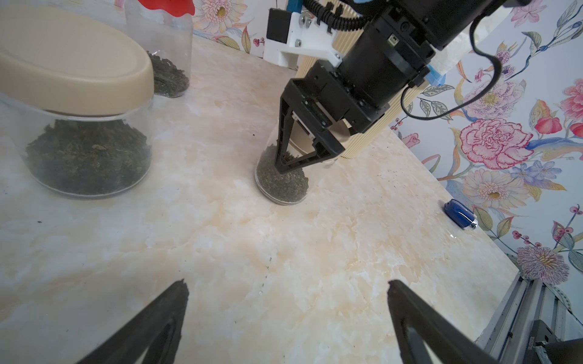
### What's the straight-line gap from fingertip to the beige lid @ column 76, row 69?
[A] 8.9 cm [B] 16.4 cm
B

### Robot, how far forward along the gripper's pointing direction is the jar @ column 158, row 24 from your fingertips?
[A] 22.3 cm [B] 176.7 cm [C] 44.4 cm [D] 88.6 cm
A

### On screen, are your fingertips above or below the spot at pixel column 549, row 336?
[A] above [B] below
A

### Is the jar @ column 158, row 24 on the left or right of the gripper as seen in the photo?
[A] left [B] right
A

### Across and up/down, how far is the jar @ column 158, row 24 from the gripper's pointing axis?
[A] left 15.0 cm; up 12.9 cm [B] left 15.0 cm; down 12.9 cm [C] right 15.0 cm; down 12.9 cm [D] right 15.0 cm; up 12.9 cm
A

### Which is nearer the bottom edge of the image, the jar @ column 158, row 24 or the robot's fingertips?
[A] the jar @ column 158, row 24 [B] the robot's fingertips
B

